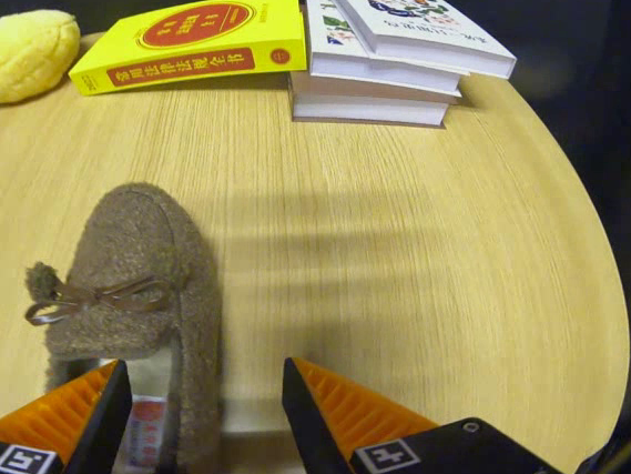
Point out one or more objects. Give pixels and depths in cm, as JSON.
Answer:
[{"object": "shoe", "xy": [140, 305], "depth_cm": 15.8}, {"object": "tabletop", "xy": [429, 251], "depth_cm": 26.9}]

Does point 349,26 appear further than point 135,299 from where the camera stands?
Yes

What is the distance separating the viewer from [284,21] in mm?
313

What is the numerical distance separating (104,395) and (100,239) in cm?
11.0

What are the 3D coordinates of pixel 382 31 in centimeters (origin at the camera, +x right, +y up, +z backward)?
(7.4, 20.1, -27.2)

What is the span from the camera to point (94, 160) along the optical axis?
28.4 centimetres

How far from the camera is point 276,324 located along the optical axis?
22.5 centimetres

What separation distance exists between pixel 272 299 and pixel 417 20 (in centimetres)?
33.6

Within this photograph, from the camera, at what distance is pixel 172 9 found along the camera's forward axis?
37.5 cm

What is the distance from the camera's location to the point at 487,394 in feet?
0.694

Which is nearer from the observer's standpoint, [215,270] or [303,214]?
[215,270]

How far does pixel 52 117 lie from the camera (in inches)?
12.26

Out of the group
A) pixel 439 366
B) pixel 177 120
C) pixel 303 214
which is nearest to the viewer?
pixel 439 366

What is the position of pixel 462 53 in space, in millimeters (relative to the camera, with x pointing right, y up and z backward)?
(157, 190, -289)

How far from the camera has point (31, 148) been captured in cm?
28.5

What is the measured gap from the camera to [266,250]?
0.254 m

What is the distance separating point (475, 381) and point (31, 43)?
56.0cm

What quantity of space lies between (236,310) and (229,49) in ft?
0.884
